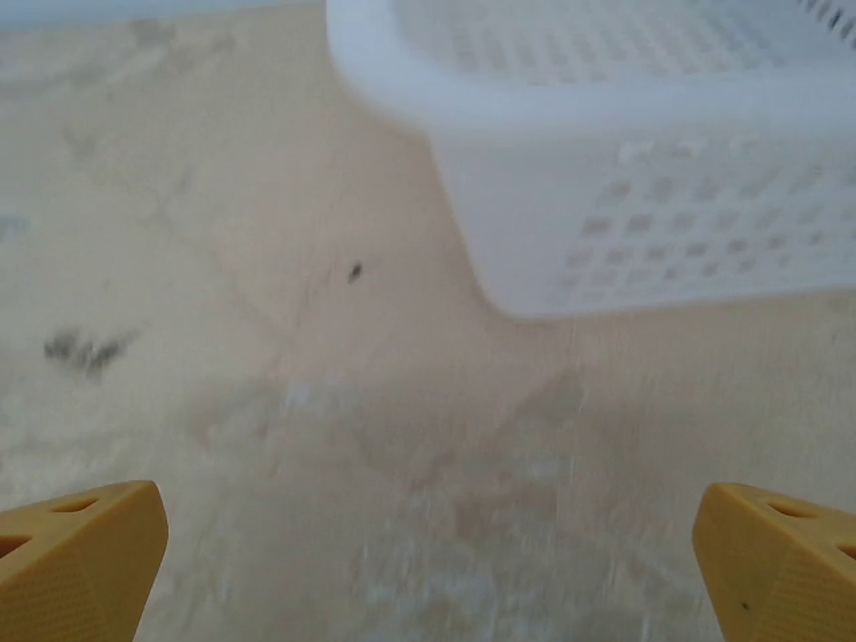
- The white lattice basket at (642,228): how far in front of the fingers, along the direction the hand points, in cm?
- The white lattice basket at (642,228) is 5.2cm ahead.
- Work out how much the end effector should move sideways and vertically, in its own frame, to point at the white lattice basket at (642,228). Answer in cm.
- The gripper should go 5.0cm to the right and 3.6cm up.
